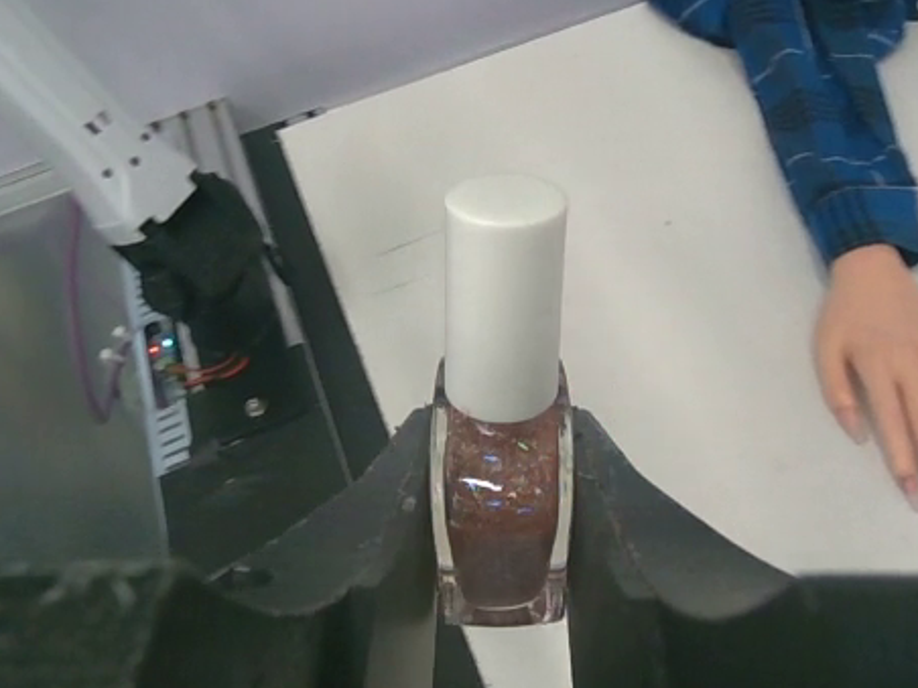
The width of the white cylindrical cap located at 506,222 is 1.5 centimetres.
The length of the white cylindrical cap located at 506,222 is about 3.3 centimetres.
